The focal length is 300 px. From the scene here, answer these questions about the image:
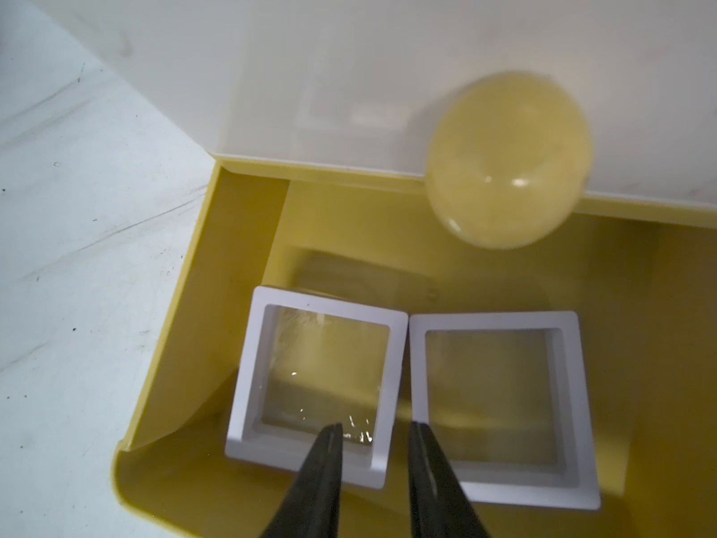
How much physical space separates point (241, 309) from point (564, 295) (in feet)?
0.536

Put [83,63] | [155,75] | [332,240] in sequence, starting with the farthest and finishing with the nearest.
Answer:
[83,63] → [332,240] → [155,75]

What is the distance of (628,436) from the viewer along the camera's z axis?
0.126m

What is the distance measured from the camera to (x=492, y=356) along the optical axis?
0.144 metres

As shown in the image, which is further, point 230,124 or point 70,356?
point 70,356

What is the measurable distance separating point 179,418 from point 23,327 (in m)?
0.154

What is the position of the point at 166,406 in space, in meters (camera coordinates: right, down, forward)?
(-0.077, 0.052, 0.126)

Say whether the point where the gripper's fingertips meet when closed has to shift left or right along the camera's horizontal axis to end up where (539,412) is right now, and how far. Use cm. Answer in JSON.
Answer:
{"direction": "right", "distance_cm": 7.8}

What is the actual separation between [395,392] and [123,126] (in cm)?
24.7

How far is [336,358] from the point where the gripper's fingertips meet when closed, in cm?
6.4

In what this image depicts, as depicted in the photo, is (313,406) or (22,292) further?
(22,292)

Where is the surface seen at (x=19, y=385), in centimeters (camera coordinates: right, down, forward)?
(-20.5, 6.6, 19.5)

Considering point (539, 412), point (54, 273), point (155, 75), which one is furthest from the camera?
point (54, 273)

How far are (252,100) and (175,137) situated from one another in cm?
17.0

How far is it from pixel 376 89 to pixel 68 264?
0.789 ft

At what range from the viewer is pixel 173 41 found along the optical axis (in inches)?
2.49

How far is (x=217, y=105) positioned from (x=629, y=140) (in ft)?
0.316

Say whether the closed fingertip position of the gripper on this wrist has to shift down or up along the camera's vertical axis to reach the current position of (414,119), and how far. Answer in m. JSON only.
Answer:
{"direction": "up", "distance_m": 0.083}

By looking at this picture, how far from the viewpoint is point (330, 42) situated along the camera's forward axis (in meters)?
0.054

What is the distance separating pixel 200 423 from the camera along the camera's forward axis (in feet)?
0.483

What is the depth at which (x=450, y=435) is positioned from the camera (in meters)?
0.140

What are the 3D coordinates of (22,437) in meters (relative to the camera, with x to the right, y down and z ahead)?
(-0.196, 0.092, 0.188)

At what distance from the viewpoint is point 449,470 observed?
0.072 meters

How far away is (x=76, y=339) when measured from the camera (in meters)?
0.194

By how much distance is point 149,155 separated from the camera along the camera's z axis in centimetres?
21.1

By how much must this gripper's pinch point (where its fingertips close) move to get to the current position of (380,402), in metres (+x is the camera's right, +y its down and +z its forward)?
(0.004, 0.004, 0.036)

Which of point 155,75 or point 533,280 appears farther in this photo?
point 533,280
